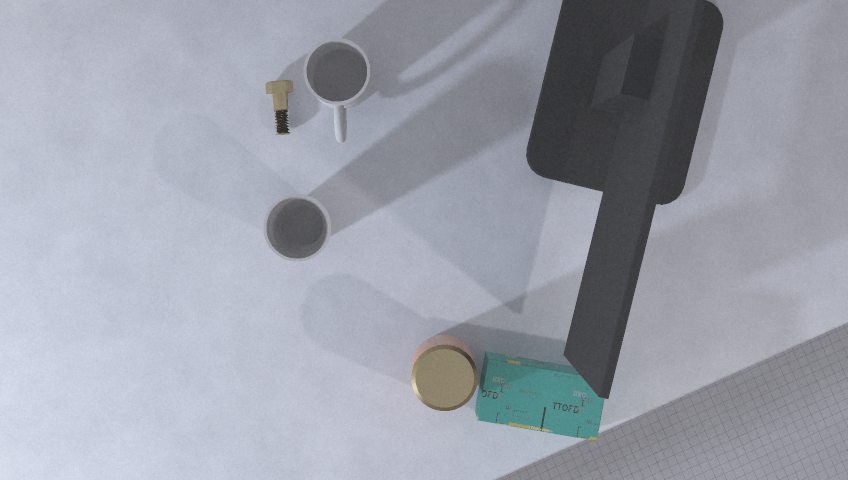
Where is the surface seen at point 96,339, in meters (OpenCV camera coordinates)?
(-0.346, 0.105, 1.802)

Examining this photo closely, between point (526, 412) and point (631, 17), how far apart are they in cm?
42.6

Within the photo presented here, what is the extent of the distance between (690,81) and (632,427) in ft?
2.73

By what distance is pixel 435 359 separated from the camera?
1681 millimetres

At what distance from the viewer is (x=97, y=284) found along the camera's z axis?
5.906 ft

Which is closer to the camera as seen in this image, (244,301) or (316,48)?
(316,48)

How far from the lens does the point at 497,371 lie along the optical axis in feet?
5.66

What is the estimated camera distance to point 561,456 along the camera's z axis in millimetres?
2490

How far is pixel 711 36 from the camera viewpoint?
1.78 m

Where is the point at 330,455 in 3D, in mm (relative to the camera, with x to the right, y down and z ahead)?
(-99, 228, 1806)

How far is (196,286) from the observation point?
5.907 feet

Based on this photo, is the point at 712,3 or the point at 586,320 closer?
the point at 586,320

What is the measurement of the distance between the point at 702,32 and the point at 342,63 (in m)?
0.38

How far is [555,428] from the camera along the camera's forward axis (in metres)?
1.73

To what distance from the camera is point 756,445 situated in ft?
8.17

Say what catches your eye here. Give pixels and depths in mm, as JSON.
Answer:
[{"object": "monitor", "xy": [641, 147], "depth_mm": 1491}, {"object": "can", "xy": [444, 373], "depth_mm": 1681}]

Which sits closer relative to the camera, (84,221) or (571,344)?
(571,344)

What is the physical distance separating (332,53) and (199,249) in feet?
0.82
